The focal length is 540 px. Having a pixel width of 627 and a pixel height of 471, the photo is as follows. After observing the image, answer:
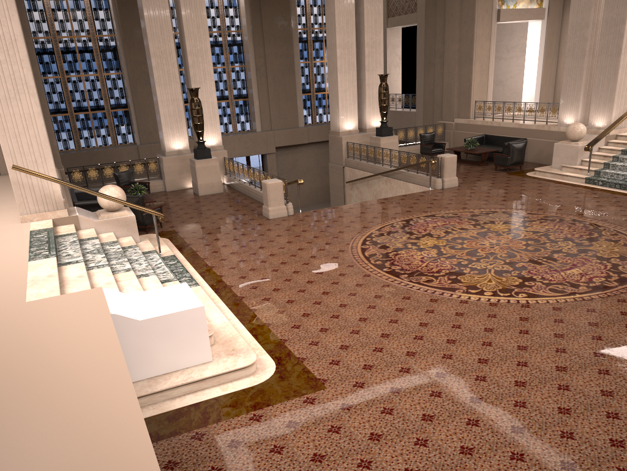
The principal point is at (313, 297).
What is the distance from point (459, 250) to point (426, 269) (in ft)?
3.69

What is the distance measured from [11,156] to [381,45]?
42.3 feet

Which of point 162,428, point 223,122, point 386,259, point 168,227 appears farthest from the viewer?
point 223,122

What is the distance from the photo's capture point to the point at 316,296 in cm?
785

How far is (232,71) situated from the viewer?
2296 centimetres

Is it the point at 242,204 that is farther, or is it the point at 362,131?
the point at 362,131

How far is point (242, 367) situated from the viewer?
5.80m

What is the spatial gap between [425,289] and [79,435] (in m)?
5.50

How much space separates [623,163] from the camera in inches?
525

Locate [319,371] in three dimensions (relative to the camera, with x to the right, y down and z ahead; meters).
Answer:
(0.06, 0.81, 5.89)

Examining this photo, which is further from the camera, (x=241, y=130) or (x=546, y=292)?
(x=241, y=130)

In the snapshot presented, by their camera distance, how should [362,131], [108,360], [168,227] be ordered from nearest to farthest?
[108,360] → [168,227] → [362,131]

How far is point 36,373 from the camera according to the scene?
425 cm

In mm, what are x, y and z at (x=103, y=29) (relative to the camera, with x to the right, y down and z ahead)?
(-7948, -10156, 20445)

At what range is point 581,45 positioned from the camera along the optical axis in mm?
14554

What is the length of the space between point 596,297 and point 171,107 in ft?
41.5

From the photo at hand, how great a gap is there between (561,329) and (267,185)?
24.1 feet

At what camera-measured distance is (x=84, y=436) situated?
136 inches

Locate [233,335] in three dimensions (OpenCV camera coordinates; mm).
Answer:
(-964, 454, 6511)

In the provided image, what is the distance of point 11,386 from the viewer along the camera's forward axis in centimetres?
409

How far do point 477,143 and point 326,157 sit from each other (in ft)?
33.3

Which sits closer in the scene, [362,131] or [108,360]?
[108,360]

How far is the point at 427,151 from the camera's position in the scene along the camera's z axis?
18209mm
